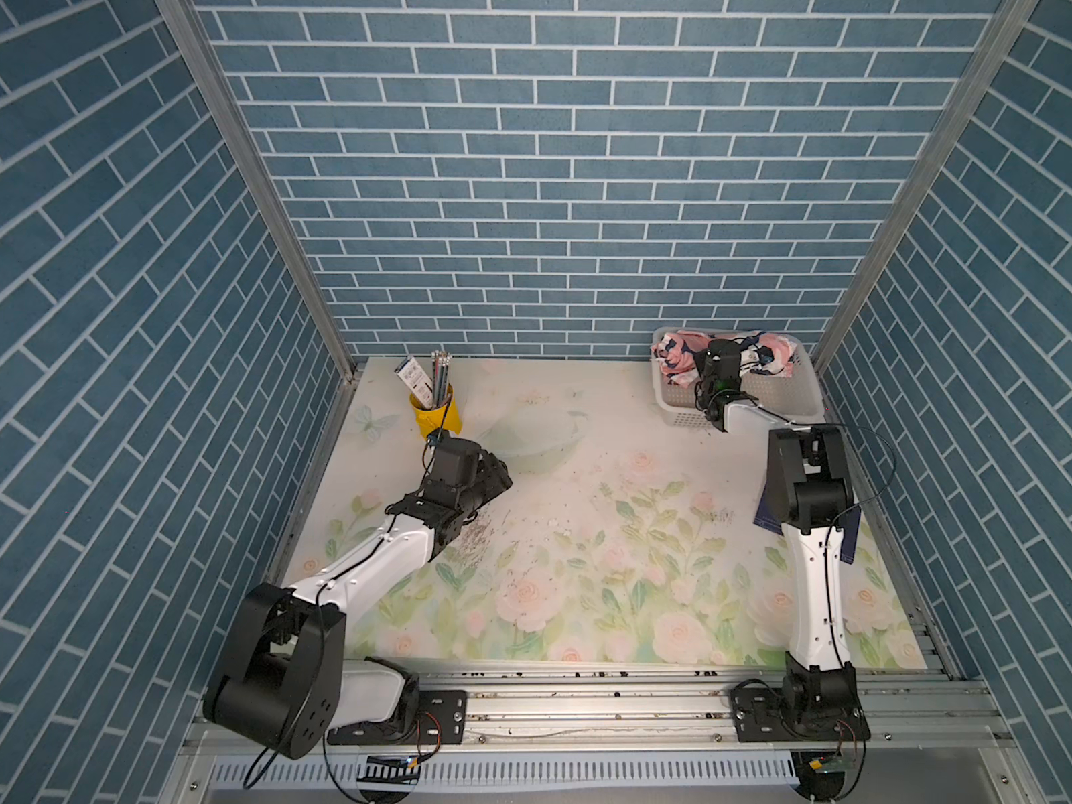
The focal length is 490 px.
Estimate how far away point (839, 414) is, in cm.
119.7
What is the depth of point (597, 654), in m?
0.814
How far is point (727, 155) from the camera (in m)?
0.877
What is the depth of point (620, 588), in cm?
88.3
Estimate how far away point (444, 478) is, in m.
0.677
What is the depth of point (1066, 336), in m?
0.652
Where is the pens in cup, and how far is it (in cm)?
(440, 362), 99.9 cm
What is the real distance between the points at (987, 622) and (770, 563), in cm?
32.1
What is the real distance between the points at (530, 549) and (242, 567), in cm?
50.3
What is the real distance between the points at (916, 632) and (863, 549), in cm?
15.3
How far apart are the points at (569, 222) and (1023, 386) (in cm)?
77.9
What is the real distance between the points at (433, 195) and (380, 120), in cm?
14.5
